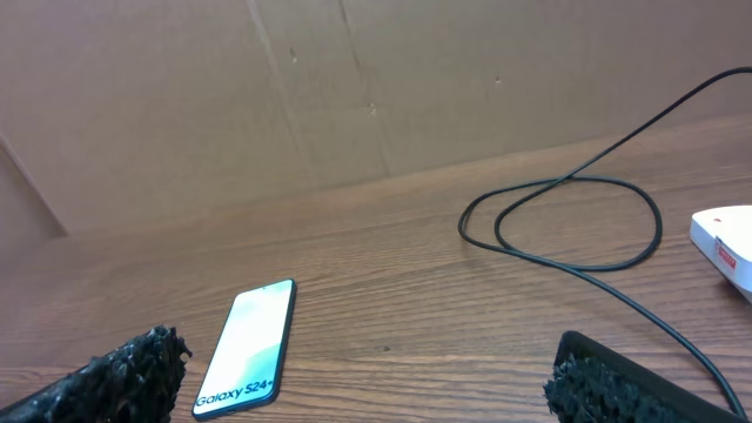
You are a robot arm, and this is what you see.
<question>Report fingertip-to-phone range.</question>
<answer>about 29.1 cm</answer>
